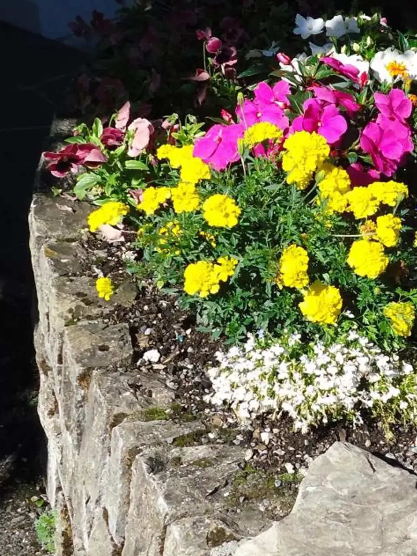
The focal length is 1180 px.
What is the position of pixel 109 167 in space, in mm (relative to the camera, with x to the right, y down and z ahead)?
(-271, -305, 3290)

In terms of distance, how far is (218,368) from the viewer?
2.70 meters

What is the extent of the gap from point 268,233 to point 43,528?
1198mm

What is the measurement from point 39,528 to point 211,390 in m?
1.01

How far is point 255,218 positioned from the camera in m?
2.78

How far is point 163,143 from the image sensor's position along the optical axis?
10.9ft

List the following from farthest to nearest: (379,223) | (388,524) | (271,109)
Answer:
1. (271,109)
2. (379,223)
3. (388,524)

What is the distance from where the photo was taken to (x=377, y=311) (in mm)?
2714

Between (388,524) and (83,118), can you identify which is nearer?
(388,524)

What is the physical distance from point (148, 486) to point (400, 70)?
1708 mm

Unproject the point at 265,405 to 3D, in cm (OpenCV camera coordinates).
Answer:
(12, 27, 257)

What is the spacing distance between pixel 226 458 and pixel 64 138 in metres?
1.38

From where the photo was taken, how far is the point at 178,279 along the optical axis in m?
2.85

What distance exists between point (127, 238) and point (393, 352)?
83cm

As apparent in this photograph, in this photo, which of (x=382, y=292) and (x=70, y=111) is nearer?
(x=382, y=292)

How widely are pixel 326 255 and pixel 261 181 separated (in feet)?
0.99

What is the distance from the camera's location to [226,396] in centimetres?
262

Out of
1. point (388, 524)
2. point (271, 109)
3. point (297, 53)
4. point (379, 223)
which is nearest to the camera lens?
point (388, 524)

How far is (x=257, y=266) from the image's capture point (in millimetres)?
2738

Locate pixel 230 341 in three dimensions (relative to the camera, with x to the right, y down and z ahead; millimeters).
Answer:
(53, 145, 2734)

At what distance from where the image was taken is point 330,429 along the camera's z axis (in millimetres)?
2582

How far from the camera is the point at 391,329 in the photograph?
268 cm

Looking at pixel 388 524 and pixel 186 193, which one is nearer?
pixel 388 524
